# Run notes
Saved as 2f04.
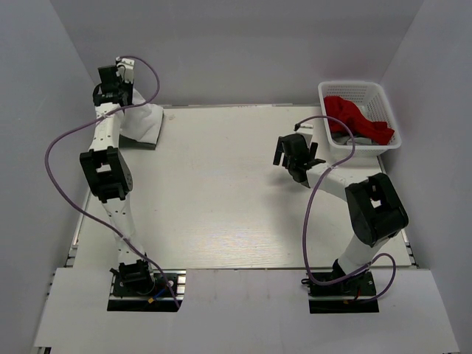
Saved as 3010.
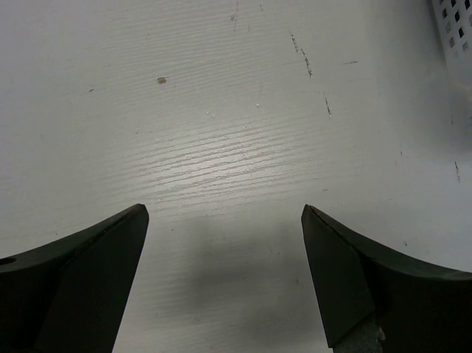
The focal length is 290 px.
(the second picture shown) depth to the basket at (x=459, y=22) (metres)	0.182
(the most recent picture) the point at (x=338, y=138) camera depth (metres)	0.212
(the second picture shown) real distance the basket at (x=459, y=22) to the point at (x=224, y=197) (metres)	0.191
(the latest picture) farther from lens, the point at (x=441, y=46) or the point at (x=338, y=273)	point at (x=441, y=46)
